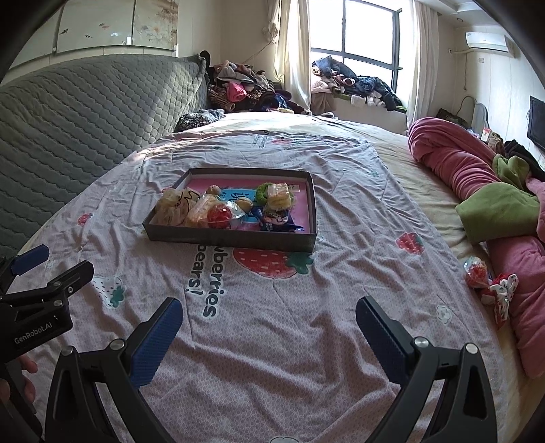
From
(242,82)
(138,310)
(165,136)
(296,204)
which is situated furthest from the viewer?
(242,82)

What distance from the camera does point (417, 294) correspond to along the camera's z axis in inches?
9.68

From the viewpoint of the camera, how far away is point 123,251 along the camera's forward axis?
311mm

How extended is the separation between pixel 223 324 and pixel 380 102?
3024mm

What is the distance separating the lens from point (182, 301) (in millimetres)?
248

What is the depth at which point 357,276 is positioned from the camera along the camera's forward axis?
28.1 cm

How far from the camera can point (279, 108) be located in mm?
1698

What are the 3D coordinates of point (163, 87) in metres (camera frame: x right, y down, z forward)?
(-0.652, -0.914, 0.898)

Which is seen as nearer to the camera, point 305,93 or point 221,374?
point 221,374

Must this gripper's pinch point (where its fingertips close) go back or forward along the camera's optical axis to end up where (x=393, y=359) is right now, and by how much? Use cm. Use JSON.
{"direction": "back", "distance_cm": 6.3}

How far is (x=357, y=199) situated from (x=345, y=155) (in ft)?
0.909

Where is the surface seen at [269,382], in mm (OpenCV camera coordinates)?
(-1, 139, 169)

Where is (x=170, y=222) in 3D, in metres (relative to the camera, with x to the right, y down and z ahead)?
(-0.182, -0.029, 0.349)

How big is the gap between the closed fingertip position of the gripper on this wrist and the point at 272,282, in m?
0.153

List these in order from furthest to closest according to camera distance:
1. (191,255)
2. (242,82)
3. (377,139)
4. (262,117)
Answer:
(242,82)
(262,117)
(377,139)
(191,255)

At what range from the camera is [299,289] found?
27.0 centimetres

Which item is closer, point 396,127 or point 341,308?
point 341,308

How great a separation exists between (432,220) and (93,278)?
2.386ft

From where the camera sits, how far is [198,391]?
0.155 metres

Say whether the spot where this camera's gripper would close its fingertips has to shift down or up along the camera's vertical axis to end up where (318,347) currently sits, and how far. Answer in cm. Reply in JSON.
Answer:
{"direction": "down", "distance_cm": 7.9}

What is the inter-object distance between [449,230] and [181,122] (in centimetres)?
144.4

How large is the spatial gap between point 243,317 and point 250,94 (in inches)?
75.84

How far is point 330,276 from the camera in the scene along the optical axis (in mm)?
282

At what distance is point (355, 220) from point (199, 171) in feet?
1.289

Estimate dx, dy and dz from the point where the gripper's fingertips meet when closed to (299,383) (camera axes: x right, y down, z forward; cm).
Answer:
(2.7, 10.5, 3.8)

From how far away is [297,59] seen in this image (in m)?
1.770

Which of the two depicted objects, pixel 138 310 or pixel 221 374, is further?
pixel 138 310
